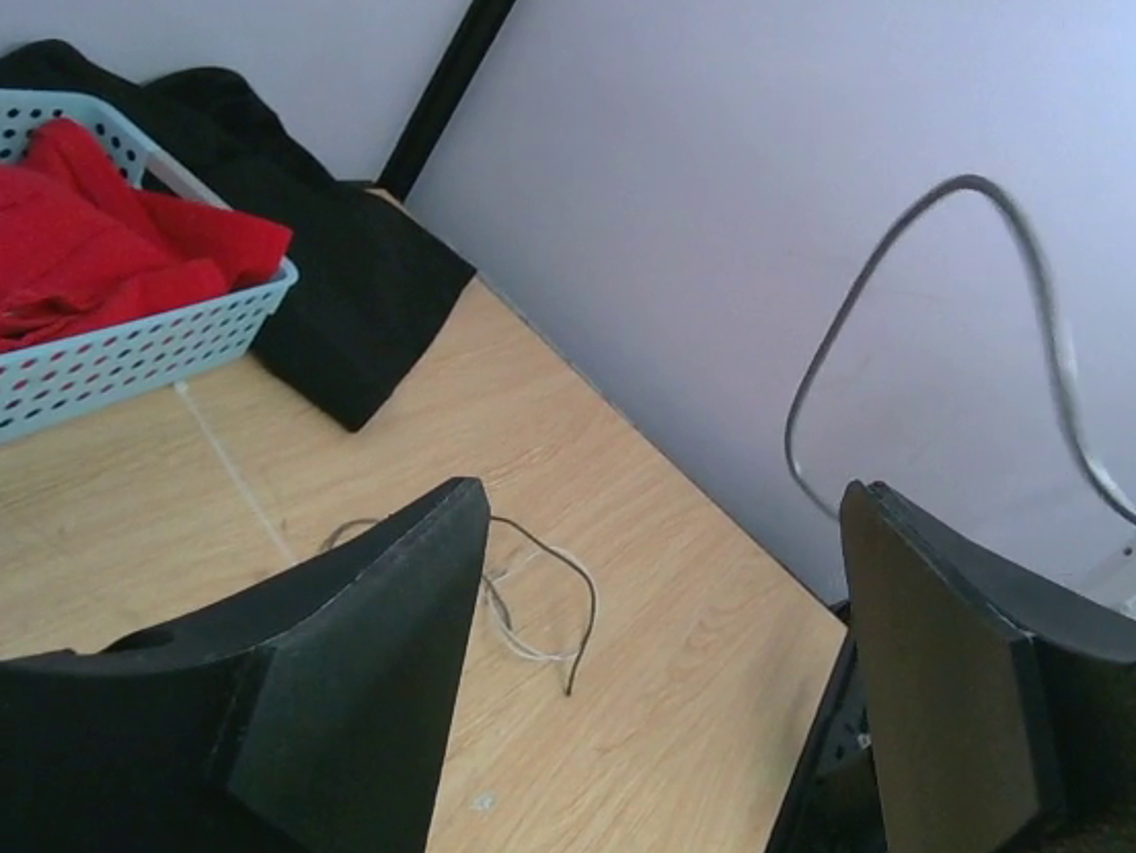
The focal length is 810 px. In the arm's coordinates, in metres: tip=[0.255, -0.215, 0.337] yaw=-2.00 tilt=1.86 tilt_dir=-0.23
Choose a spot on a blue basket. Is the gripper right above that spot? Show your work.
Blue basket: pixel (56, 381)
Going straight down, the gripper lands: below the image
Offset right in the image: about -0.207 m
Offset up in the image: about 0.260 m
Image right, in the arm's axes = (cos(yaw), sin(yaw)) = (cos(-2.00), sin(-2.00)) = (-0.416, -0.909)
Image up, in the arm's axes = (-sin(yaw), cos(yaw)) = (0.909, -0.416)
Move = offset right * image right + offset up * image up = -0.207 * (-0.416, -0.909) + 0.260 * (0.909, -0.416) = (0.322, 0.080) m
Goal = tip + move = (0.255, -0.215) + (0.322, 0.080) = (0.577, -0.135) m
Length of the move = sqrt(0.322^2 + 0.080^2) = 0.332 m
Lined up (within 0.02 m)? 0.332 >= 0.02, so no
